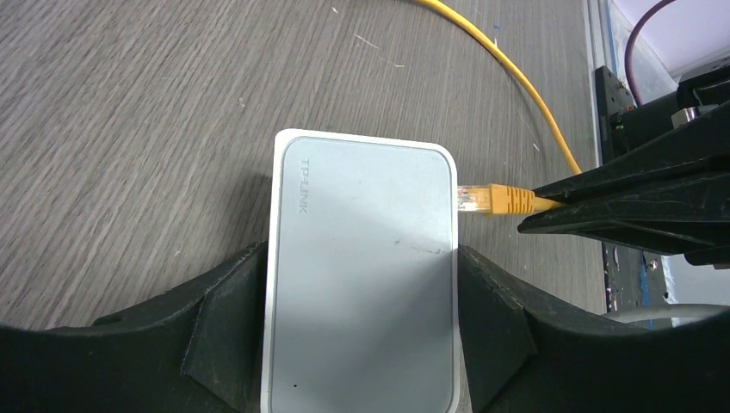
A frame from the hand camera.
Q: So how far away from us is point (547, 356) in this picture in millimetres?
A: 69
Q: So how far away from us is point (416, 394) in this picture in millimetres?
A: 125
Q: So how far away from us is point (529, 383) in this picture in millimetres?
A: 76
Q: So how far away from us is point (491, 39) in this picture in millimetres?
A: 316
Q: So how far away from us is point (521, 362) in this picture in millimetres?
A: 80
